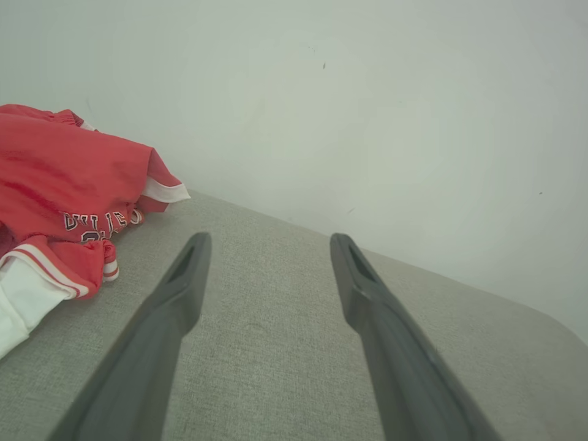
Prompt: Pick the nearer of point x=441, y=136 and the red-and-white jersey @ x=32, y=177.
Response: the red-and-white jersey @ x=32, y=177

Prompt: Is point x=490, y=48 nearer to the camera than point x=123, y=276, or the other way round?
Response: point x=123, y=276

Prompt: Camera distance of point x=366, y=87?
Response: 0.599 meters

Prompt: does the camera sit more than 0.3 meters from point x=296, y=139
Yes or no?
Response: yes

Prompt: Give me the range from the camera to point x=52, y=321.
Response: 0.192 meters

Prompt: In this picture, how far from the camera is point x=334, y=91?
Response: 0.597 meters

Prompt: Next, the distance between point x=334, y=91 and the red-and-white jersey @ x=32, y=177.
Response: 0.521 meters

